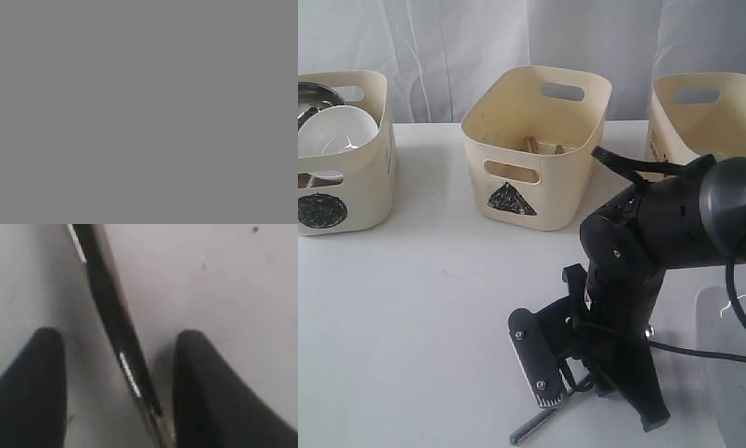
From the viewpoint of this photo, the spot at (29, 334) is 13 centimeters away.
From the lens, the handle at (82, 235) is about 12 centimeters away.
The distance from the camera to the spot at (129, 269) is 13 centimeters.
The 3D distance between the spot at (129, 269) and the spot at (29, 334) comes to 3 centimeters.
distance from the spot at (38, 357) to the handle at (82, 235) is roughly 3 centimeters
The range from the camera to the spot at (15, 338) is 13 centimeters.
Measured from the camera, the spot at (40, 231) is 12 centimeters away.
The z-distance from the camera to the spot at (78, 261) is 12 centimeters.
